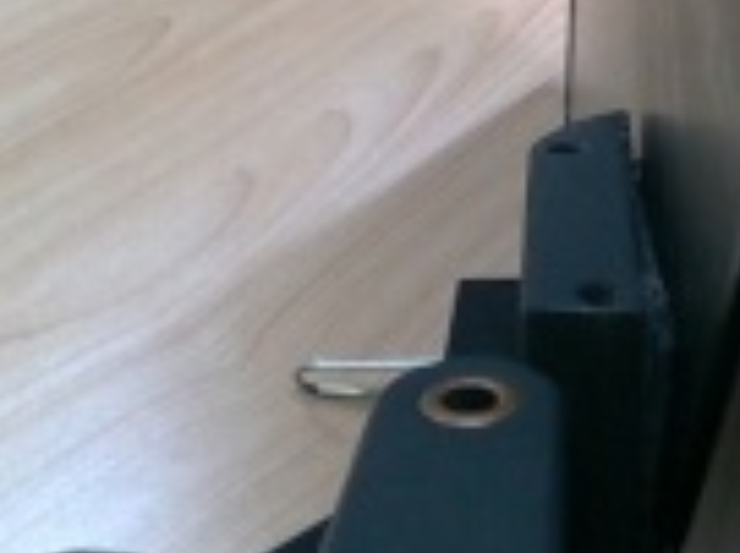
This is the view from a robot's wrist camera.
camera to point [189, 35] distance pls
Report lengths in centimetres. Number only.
40.2

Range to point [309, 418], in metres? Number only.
0.331

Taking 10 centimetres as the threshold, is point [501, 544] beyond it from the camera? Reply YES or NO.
NO

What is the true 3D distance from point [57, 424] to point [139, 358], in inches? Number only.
1.1

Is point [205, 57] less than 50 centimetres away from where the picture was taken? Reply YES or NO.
YES

